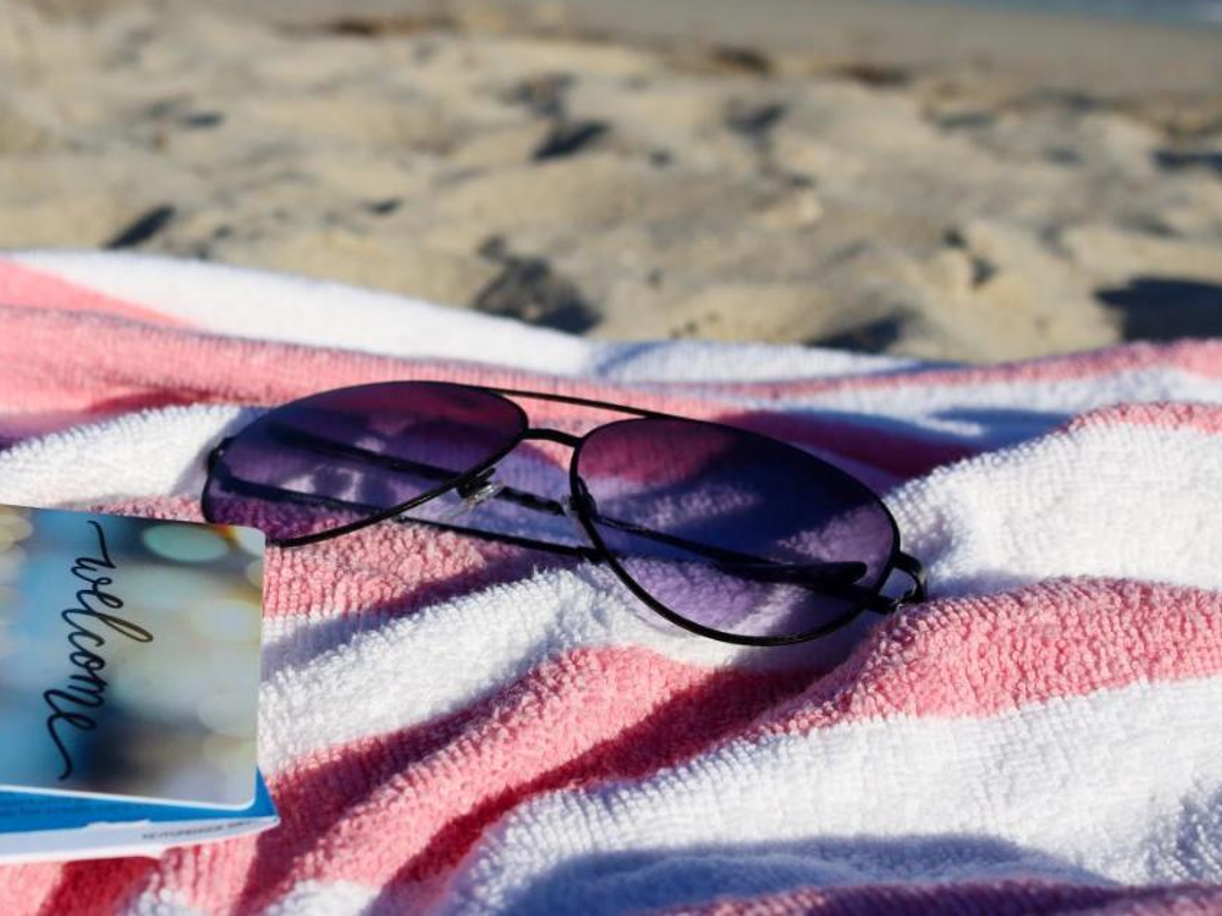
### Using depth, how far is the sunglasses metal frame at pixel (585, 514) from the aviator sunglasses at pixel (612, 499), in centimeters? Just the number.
2.6

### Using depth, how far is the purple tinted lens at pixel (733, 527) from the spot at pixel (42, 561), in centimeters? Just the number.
13.3

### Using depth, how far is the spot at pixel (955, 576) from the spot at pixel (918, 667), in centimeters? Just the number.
4.0

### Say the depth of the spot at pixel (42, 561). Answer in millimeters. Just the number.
370

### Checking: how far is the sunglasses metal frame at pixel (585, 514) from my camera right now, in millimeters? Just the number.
405

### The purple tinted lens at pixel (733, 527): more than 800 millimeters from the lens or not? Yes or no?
No.

